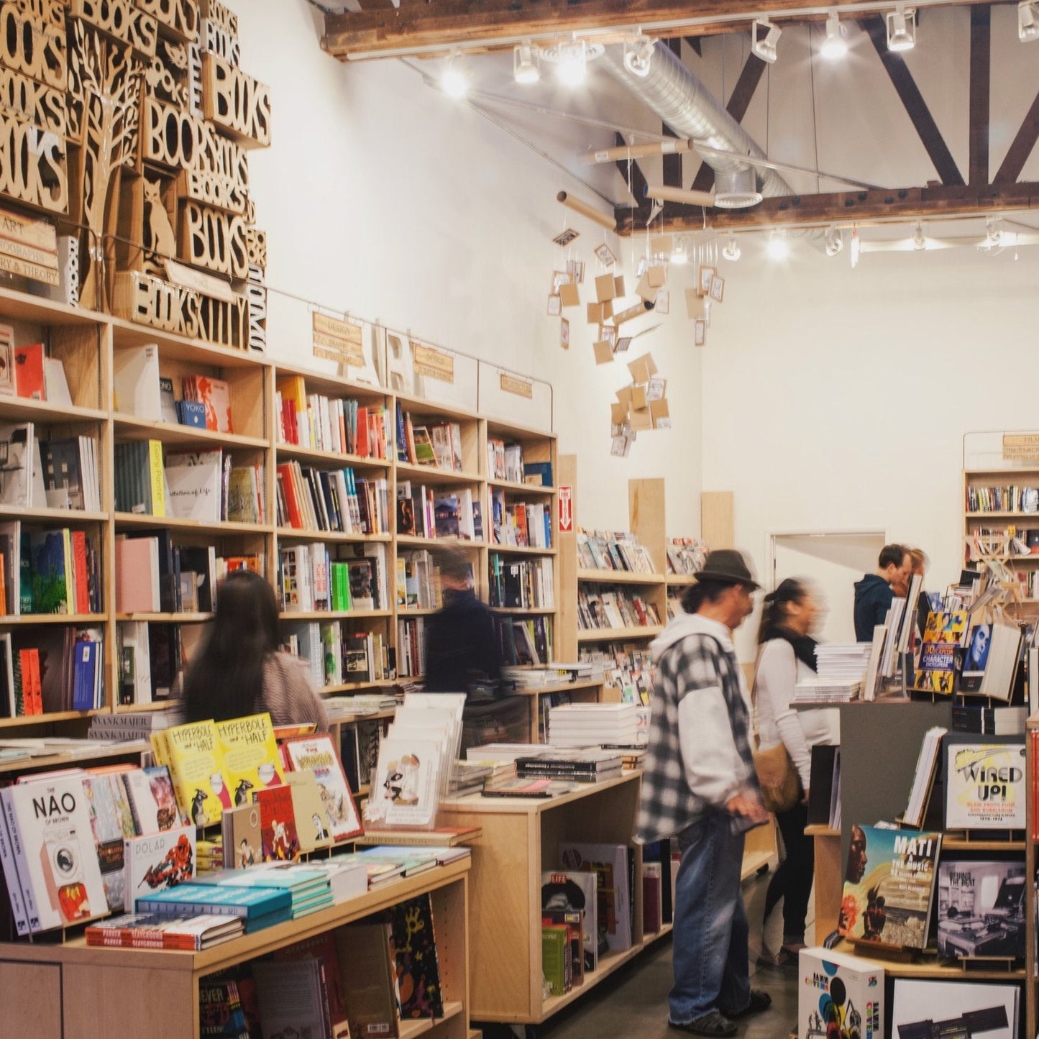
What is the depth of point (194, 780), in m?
3.074
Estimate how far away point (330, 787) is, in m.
3.516
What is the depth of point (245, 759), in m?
3.262
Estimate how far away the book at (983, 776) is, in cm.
346.3
